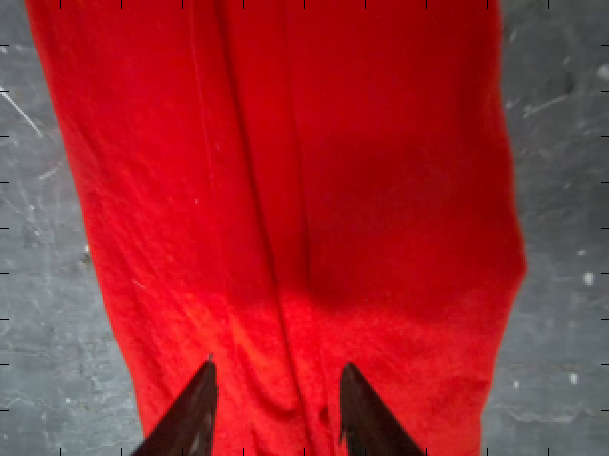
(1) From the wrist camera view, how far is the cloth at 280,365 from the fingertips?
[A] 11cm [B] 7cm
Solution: [B] 7cm
